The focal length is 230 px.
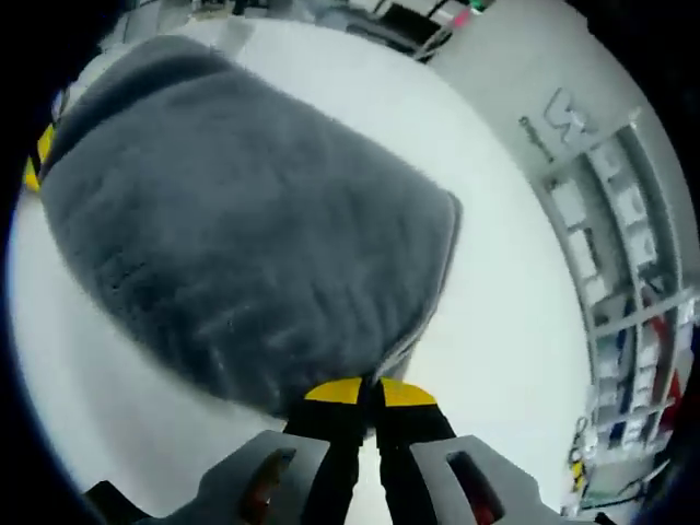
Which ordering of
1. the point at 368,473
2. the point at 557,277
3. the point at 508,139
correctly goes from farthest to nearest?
the point at 508,139 → the point at 557,277 → the point at 368,473

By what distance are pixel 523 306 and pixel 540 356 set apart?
0.306 feet

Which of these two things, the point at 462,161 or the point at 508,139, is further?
the point at 508,139

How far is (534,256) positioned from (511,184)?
20.9cm

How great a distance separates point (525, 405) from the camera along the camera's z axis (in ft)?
0.662

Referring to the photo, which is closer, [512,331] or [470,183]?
[512,331]

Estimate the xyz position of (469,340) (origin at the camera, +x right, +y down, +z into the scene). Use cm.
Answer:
(8.8, 5.7, 17.6)

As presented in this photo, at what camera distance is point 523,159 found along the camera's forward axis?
1735mm

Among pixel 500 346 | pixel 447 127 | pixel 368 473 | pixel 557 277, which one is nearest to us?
pixel 368 473

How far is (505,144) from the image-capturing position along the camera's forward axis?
5.888ft

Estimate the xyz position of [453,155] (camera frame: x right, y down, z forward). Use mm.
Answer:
(133, -177, 301)

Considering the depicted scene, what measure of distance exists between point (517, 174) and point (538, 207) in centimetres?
13.2

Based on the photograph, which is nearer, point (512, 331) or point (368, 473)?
point (368, 473)

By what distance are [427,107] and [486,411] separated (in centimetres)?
48.0

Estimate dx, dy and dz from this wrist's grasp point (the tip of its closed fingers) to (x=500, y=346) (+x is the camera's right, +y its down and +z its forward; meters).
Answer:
(0.127, 0.019, 0.072)

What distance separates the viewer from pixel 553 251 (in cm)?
52.6

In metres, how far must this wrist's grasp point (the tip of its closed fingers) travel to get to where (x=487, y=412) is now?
0.128

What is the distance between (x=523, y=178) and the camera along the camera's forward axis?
0.617 meters

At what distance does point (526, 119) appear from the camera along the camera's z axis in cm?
148.8

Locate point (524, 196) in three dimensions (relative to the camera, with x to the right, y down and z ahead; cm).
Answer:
(43.8, -21.0, 50.4)

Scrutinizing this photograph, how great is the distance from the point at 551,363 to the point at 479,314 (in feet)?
0.870

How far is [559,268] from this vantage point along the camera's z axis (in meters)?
0.502

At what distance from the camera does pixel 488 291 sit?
216 mm

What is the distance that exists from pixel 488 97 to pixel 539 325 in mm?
2501

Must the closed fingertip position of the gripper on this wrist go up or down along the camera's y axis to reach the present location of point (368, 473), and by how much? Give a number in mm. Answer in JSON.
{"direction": "down", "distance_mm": 67}

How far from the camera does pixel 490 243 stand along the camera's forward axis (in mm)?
256
